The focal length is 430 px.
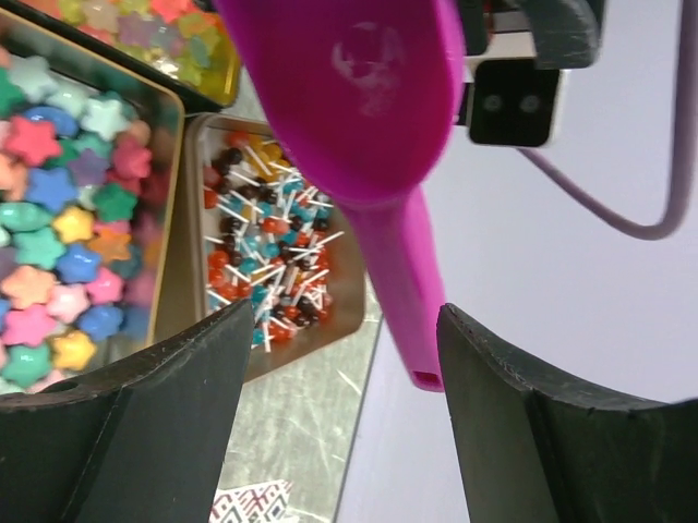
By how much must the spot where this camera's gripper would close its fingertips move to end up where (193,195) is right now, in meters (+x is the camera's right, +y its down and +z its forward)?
(-0.094, -0.057, 0.110)

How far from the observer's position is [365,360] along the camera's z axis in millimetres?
538

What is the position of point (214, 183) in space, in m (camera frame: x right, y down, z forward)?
(-0.108, -0.058, 0.324)

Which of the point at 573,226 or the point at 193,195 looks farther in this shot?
the point at 573,226

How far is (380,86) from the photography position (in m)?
0.11

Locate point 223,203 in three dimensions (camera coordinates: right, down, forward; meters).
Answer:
(-0.105, -0.044, 0.334)

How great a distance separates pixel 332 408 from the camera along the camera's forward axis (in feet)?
1.60

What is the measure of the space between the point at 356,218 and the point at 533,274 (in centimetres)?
41.2

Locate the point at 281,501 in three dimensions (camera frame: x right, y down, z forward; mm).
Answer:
(-75, 243, 427)

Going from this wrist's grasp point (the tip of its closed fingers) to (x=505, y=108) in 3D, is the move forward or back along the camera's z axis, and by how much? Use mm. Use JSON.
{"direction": "forward", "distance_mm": 60}

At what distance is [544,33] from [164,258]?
8.96 inches

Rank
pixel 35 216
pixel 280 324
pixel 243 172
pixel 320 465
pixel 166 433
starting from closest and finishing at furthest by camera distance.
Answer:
1. pixel 166 433
2. pixel 35 216
3. pixel 243 172
4. pixel 280 324
5. pixel 320 465

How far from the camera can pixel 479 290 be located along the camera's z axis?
1.710 feet

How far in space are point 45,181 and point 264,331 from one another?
0.650 ft

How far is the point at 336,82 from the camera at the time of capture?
115 mm

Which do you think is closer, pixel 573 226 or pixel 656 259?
pixel 656 259

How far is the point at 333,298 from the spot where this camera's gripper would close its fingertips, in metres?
0.29

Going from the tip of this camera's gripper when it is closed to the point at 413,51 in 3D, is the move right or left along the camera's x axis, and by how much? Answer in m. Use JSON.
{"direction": "right", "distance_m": 0.019}

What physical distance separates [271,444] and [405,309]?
12.44 inches

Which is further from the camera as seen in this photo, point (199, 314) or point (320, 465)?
point (320, 465)

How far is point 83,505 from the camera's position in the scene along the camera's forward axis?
0.216 feet

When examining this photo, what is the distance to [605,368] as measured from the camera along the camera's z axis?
42.3cm

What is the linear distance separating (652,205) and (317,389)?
15.86 inches

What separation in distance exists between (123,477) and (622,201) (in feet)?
1.70

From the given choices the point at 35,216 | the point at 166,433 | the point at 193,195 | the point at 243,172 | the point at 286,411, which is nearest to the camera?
the point at 166,433

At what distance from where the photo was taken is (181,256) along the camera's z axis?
0.892 feet

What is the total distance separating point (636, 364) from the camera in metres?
0.41
